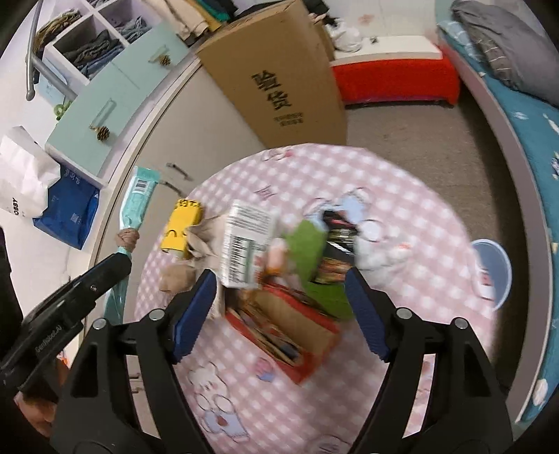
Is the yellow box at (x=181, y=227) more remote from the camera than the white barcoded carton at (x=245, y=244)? yes
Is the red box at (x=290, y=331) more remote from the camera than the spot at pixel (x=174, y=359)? yes
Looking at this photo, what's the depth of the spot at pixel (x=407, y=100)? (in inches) Its depth is about 40.3 inches.
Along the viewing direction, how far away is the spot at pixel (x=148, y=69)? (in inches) I'd estimate 23.5 inches.
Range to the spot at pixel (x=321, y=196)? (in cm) It's 27.2 centimeters away.
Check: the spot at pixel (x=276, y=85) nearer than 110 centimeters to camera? yes
